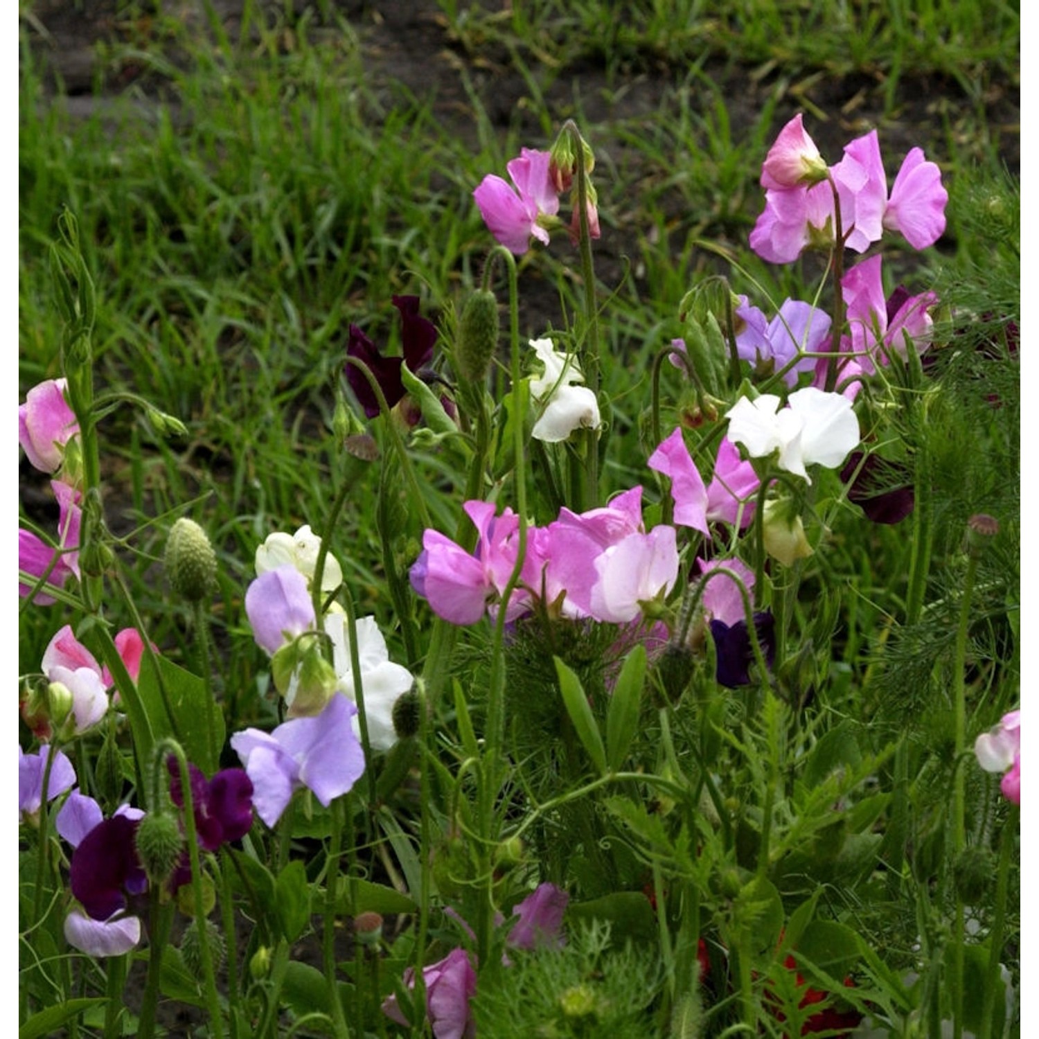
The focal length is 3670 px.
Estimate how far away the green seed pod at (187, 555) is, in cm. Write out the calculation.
Opposite edges: (190, 518), (190, 603)
Real size ≈ 2.9 cm
Apparent size = 603 − 518 = 85 px
Distance from the camera = focal length × real size ÷ apparent size = 3670 × 2.9 ÷ 85 = 125.2 cm
